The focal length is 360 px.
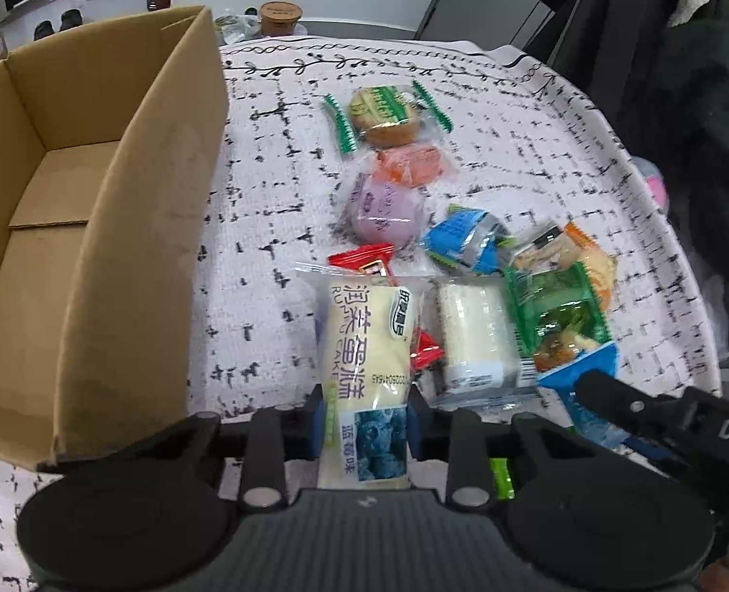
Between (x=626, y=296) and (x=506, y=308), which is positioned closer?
(x=506, y=308)

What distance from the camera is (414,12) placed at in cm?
102.9

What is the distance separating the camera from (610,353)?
0.458 ft

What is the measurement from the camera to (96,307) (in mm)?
69

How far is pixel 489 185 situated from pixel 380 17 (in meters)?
1.248

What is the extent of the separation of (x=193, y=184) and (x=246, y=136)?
0.094m

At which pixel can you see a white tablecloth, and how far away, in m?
(283, 190), 0.202 m

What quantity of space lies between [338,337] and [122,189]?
0.295ft

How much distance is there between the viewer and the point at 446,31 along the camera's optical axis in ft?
3.252

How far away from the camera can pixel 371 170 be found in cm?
21.2

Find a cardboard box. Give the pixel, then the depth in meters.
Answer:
(131, 228), 0.087 meters

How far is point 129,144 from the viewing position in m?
0.081

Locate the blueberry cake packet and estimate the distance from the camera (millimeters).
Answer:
[365,352], 129 millimeters

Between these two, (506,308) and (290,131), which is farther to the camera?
(290,131)

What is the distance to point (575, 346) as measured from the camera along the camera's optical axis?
15.4 cm

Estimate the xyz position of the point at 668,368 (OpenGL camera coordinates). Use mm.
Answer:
(260, -59, -216)

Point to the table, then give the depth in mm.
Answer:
(537, 146), 278 mm

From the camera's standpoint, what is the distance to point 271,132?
21.7 centimetres

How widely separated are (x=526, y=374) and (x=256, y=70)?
28.8 cm

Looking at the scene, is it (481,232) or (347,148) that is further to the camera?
(347,148)

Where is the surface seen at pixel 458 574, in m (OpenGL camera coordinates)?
(0.014, -0.041, -0.039)
